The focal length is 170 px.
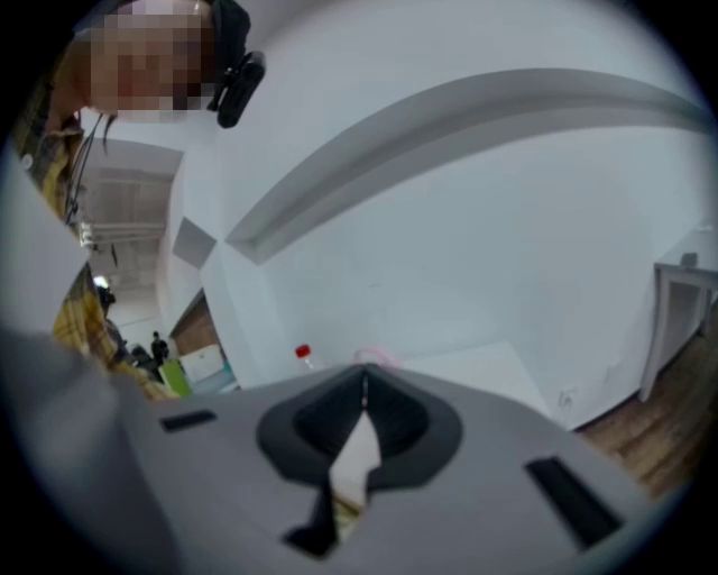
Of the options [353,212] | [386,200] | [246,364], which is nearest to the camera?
[386,200]

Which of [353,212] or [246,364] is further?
[246,364]

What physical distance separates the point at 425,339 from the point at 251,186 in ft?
2.816

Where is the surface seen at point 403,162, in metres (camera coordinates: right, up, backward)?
(0.132, 0.391, -0.468)

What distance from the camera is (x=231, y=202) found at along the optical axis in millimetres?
608

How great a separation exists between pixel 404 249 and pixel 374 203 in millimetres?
185

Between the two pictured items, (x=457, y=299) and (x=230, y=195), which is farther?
(x=230, y=195)

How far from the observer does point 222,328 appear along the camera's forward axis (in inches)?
30.10

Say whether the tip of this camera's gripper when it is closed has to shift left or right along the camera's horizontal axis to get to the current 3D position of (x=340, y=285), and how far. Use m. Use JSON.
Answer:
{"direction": "left", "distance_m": 0.075}

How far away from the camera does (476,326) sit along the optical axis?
1.538 ft

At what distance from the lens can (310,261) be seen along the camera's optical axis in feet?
2.214

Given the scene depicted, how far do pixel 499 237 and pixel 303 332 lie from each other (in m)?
0.854

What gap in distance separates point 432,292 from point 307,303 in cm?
50.8

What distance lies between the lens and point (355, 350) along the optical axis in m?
0.664

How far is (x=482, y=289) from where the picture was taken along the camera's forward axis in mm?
447

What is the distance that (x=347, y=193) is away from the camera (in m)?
0.561

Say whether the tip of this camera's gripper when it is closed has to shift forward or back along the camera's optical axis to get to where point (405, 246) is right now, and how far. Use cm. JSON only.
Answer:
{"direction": "forward", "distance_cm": 41.2}

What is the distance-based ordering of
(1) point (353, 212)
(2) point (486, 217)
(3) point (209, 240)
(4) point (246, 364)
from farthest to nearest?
(4) point (246, 364) → (3) point (209, 240) → (1) point (353, 212) → (2) point (486, 217)

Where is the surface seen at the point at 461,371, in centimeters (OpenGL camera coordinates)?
(26.6, -23.3, -38.6)

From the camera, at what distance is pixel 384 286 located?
57.0 cm

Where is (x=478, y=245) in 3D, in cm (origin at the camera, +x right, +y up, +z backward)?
(34.0, 11.3, -43.3)

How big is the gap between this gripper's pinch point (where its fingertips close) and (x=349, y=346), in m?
0.602

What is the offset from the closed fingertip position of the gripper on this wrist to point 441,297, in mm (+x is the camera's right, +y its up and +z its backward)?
(255, 12, -394)

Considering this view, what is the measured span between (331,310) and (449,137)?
74.6 cm

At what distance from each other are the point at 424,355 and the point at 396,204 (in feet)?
1.685

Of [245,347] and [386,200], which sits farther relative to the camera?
[245,347]

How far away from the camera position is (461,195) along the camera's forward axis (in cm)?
42.5
